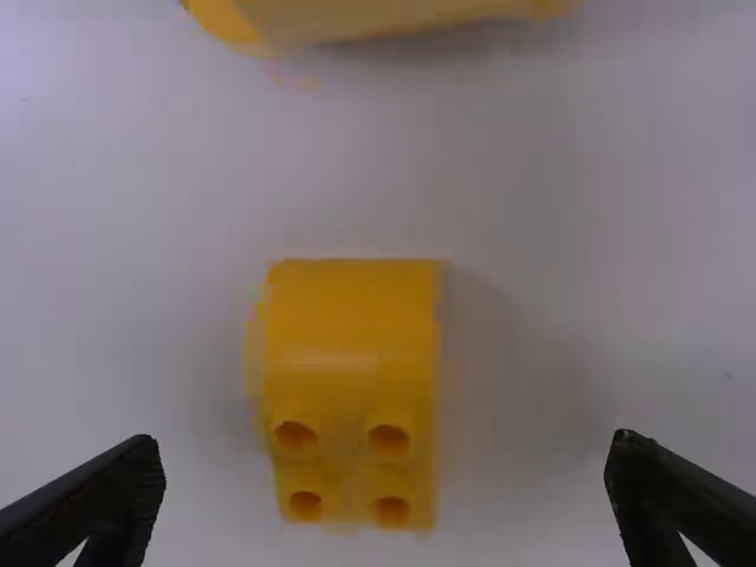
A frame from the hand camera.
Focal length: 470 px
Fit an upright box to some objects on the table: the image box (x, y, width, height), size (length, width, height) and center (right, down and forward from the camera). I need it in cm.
- yellow plastic object: [246, 260, 195, 272]; [4.4, 3.0, 2.6]; [-0.4, 2.0, 8.6] cm

